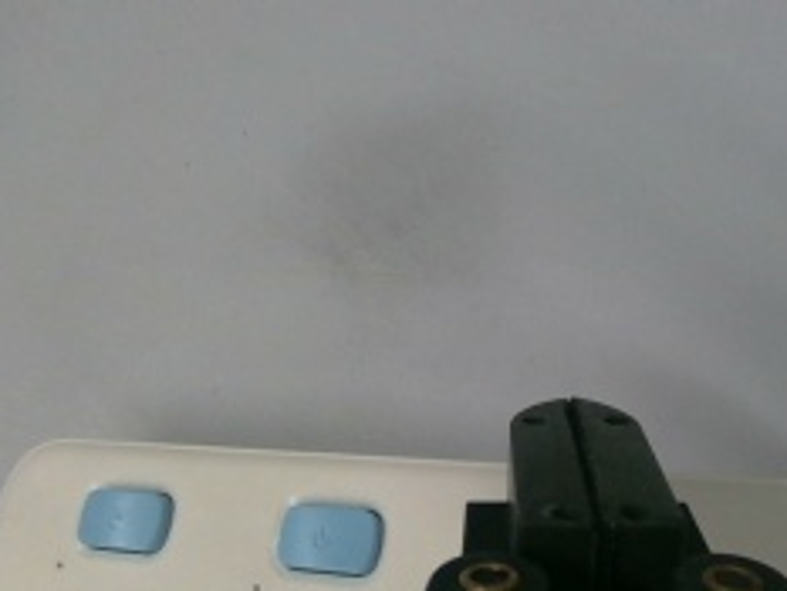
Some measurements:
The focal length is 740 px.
Dragging the mouse pointer from the button at [332, 531] to the power strip in this image, which way would it move, left or right?
=> Left.
If the image is rotated 180 degrees, which side of the power strip does the button at [332, 531] end up on: right or left?
=> Left.
